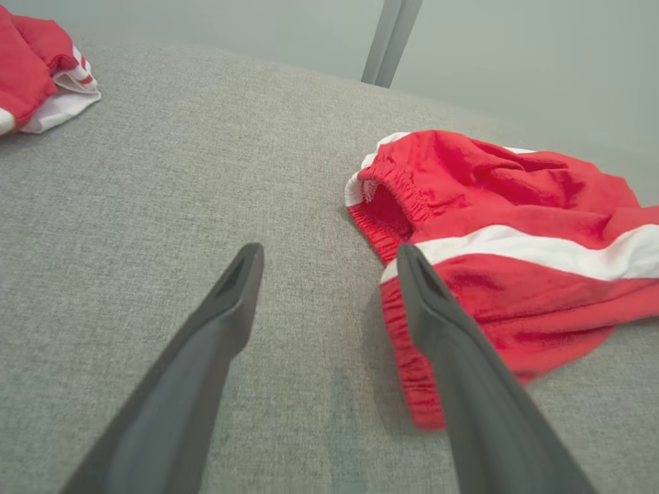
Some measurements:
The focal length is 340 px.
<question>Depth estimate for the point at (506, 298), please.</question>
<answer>150 mm</answer>
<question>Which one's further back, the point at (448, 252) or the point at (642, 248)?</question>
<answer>the point at (642, 248)</answer>
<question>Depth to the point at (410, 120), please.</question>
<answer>325 mm</answer>
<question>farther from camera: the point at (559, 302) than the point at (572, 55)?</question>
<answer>no</answer>
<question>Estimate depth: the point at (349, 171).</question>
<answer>235 mm</answer>
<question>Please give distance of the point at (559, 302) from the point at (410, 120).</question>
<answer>227 mm</answer>
